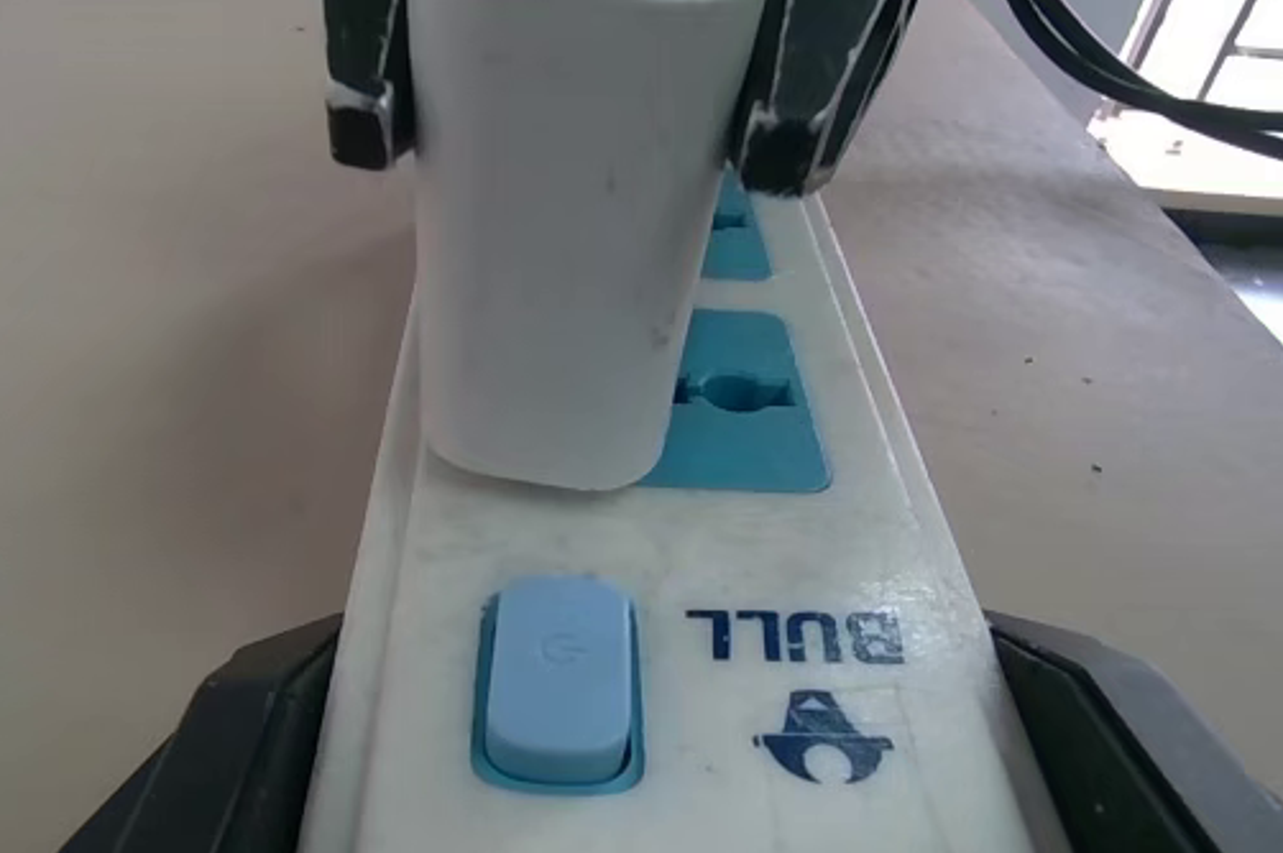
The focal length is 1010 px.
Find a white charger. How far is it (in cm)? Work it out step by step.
Pixel: (566, 213)
Endpoints: (417, 224), (709, 224)
Span in pixels = 709 - 417 = 292 px
Physical span: about 2.2 cm
Distance from the camera = focal length * physical span / span in pixels = 1010 * 2.2 / 292 = 7.6 cm
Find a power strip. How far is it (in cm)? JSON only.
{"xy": [665, 726], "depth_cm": 7.9}
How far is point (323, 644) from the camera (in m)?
0.090
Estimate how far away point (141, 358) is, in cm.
15.1
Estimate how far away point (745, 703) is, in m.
0.081
